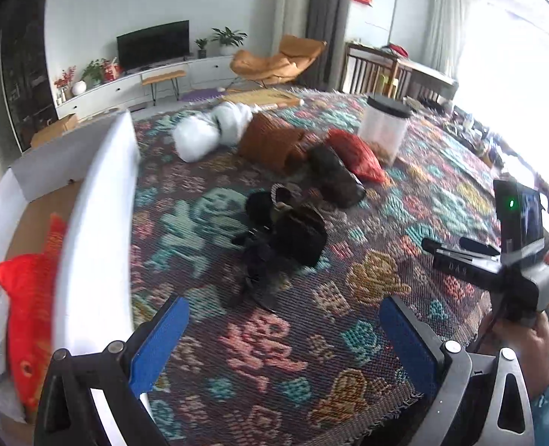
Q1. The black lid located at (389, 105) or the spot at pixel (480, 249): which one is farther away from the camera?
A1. the black lid located at (389, 105)

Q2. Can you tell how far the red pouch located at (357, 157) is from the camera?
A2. ~317 mm

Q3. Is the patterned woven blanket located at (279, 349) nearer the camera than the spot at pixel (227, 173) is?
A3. yes

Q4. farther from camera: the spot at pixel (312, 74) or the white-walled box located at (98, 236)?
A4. the spot at pixel (312, 74)

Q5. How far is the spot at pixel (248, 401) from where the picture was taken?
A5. ~143 mm

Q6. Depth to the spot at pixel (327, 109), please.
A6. ~572 mm

